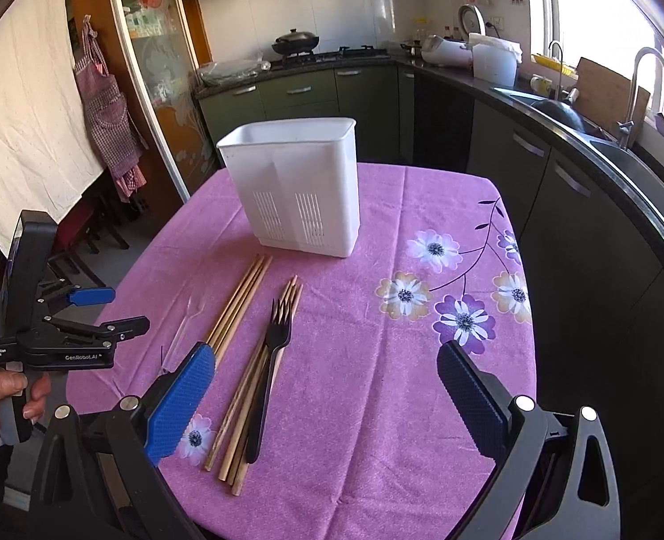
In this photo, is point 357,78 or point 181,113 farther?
point 357,78

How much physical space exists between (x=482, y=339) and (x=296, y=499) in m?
0.230

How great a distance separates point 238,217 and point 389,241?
24.2 cm

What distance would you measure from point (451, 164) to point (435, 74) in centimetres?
42.0

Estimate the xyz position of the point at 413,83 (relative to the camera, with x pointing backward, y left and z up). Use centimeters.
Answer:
(-118.3, -45.0, 100.4)

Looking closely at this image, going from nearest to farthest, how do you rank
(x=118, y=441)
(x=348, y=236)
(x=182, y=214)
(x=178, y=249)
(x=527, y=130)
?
(x=118, y=441)
(x=348, y=236)
(x=178, y=249)
(x=182, y=214)
(x=527, y=130)

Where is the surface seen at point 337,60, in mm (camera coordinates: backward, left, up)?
(-1312, -47, 1280)

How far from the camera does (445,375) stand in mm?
101

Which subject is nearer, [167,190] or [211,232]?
[211,232]

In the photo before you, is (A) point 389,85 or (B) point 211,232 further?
(A) point 389,85

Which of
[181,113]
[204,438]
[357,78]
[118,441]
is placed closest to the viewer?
[118,441]

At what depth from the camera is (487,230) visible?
1.126 feet

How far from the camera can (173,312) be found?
309 mm

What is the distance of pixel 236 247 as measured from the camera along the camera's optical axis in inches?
14.80

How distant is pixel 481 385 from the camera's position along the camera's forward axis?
7.6 cm

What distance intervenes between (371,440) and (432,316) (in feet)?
0.456

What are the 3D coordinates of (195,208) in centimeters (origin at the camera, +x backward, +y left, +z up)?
(-46.9, 26.1, 11.9)

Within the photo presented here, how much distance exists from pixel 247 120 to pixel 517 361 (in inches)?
71.19

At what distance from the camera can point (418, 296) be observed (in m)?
0.287

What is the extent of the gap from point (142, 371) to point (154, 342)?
0.136ft

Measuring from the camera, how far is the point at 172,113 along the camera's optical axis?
43.44 inches

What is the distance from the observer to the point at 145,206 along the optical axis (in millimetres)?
1823

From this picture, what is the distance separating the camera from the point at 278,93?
1.398 meters
